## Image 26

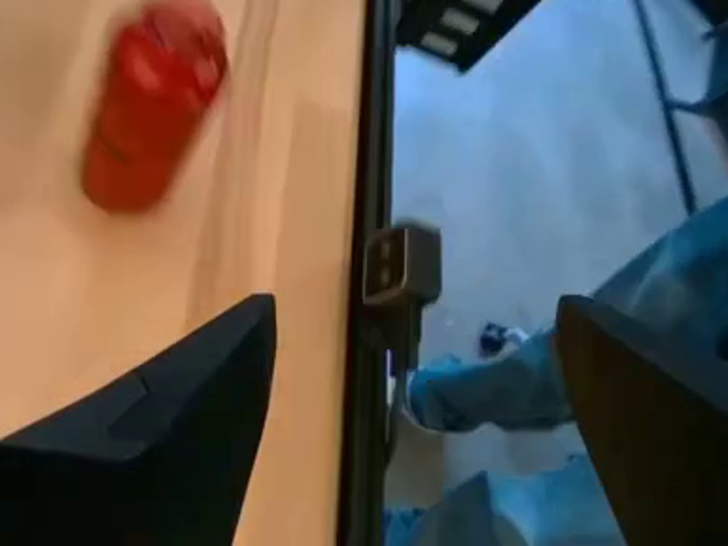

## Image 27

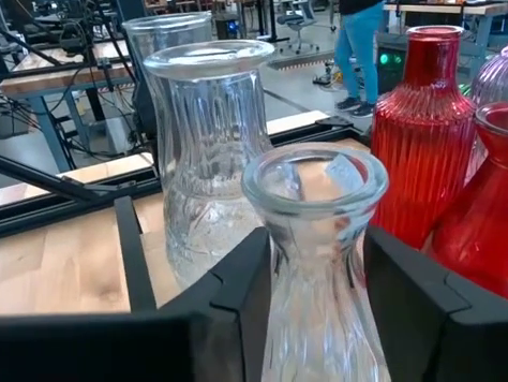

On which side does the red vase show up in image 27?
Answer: right
